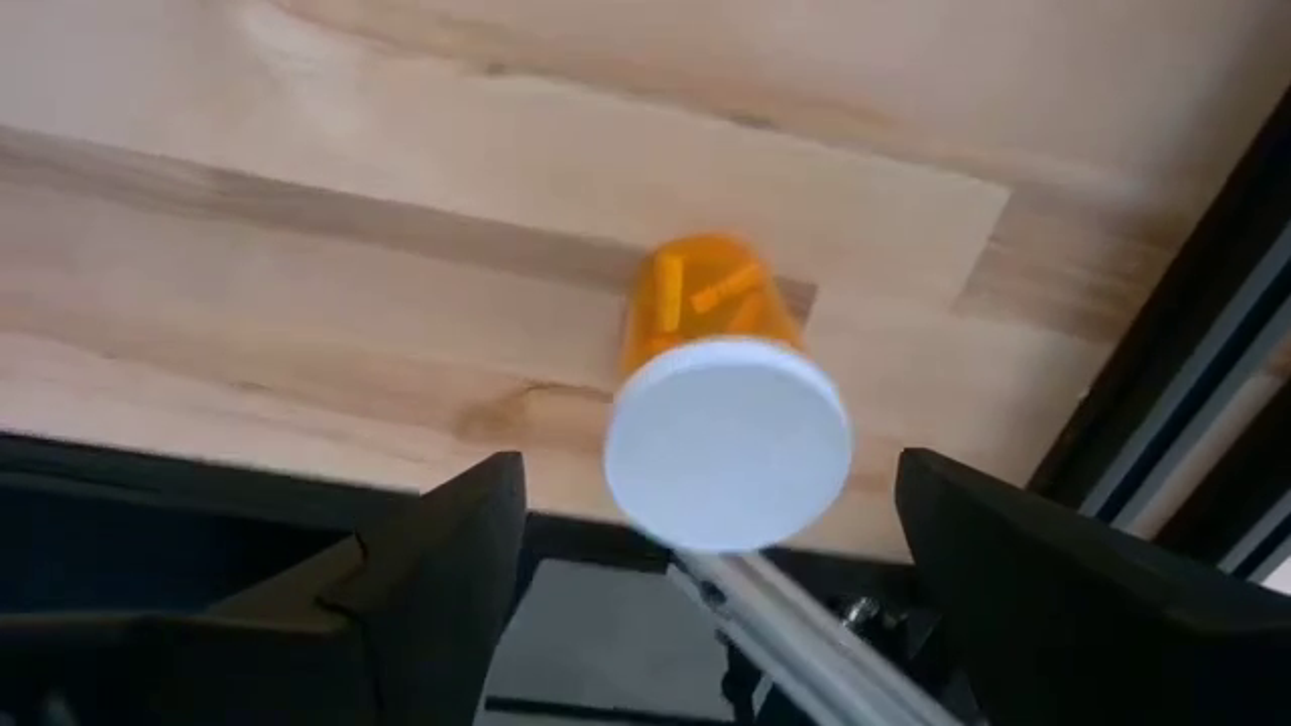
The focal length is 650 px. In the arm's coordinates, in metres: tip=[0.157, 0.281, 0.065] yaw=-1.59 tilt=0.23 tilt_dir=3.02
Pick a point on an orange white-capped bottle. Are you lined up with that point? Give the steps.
Orange white-capped bottle: pixel (729, 442)
Spot straight below the gripper: (721, 446)
Gap right in the picture ≈ 0.001 m
Gap up in the picture ≈ 0.000 m
Picture right, in the arm's axes = (cos(yaw), sin(yaw)) = (cos(-1.59), sin(-1.59)) = (-0.019, -1.000)
Picture up, in the arm's axes = (-sin(yaw), cos(yaw)) = (1.000, -0.019)
Move = gap right × picture right + gap up × picture up = 0.001 × (-0.019, -1.000) + 0.000 × (1.000, -0.019) = (0.000, -0.001) m
New position = tip + move = (0.157, 0.281) + (0.000, -0.001) = (0.157, 0.280) m
Distance to move = √(0.000² + (-0.001)²) = 0.001 m
Lined up (within 0.02 m)? 0.001 < 0.02, so yes
